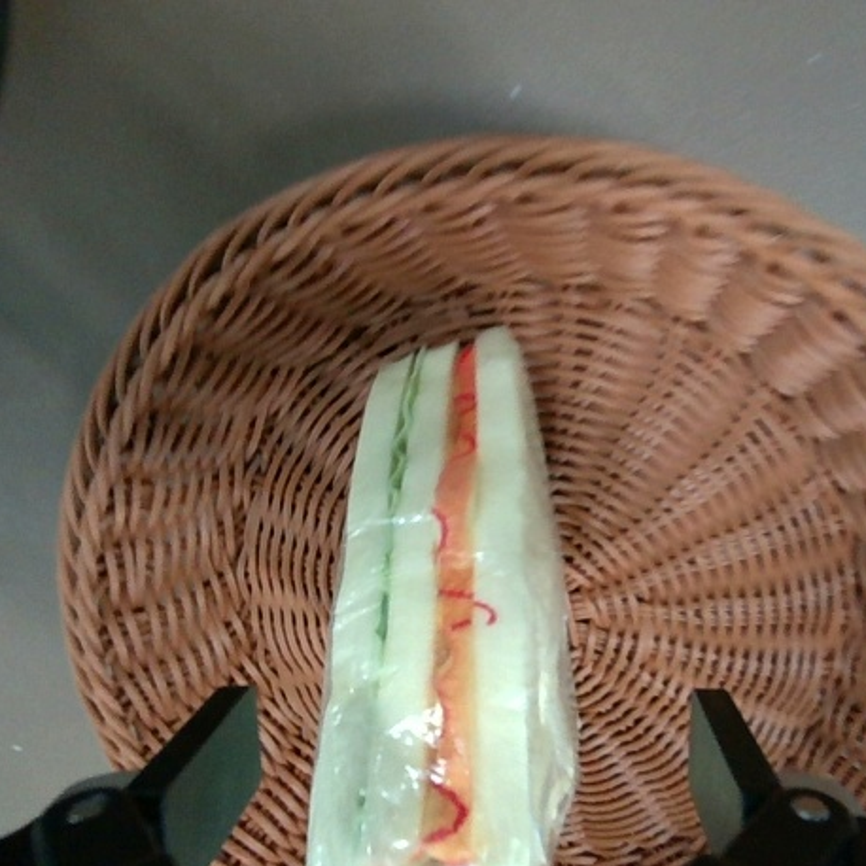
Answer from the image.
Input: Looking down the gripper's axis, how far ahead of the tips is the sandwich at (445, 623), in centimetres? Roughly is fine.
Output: approx. 1 centimetre
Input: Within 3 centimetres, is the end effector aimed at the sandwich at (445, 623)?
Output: yes
